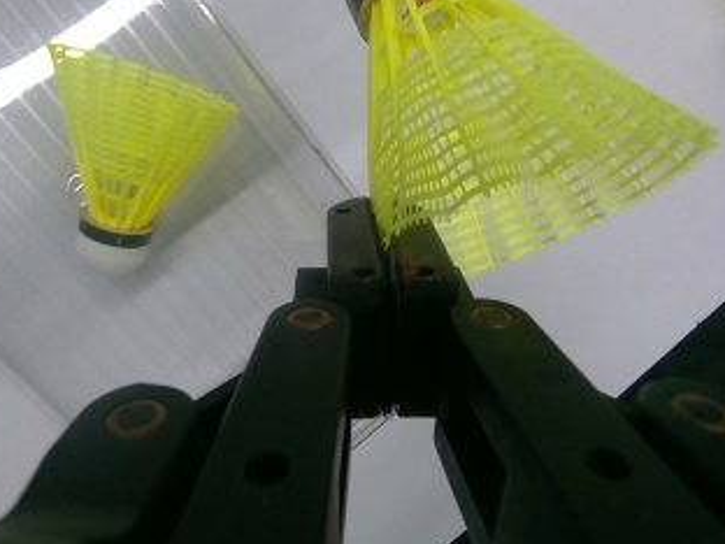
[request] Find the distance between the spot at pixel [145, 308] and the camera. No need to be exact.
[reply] 0.22m
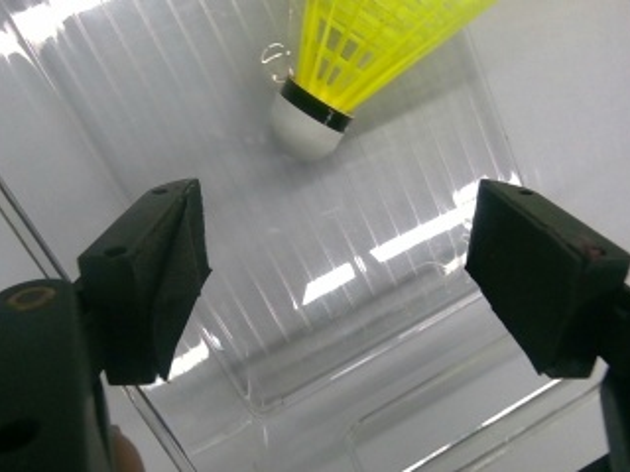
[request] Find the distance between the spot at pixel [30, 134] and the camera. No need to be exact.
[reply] 0.15m
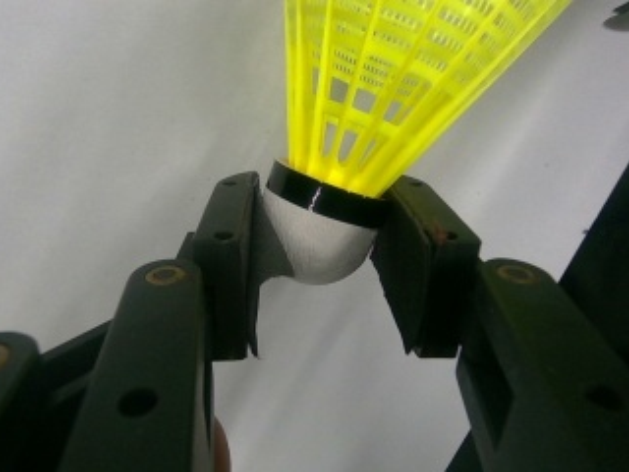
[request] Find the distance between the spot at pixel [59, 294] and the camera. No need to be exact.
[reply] 0.13m
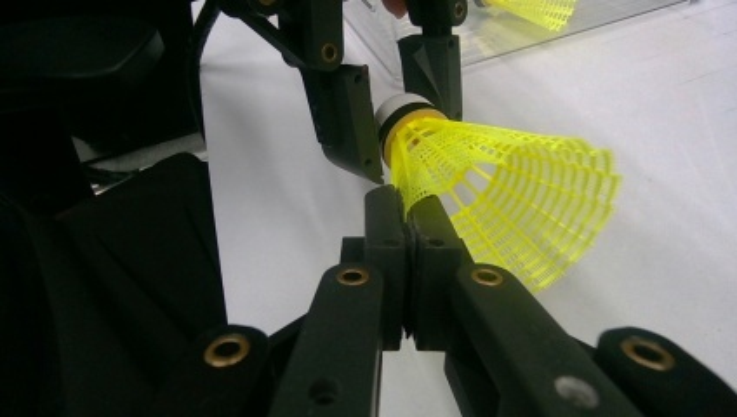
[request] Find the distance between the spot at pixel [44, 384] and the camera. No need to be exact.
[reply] 0.17m
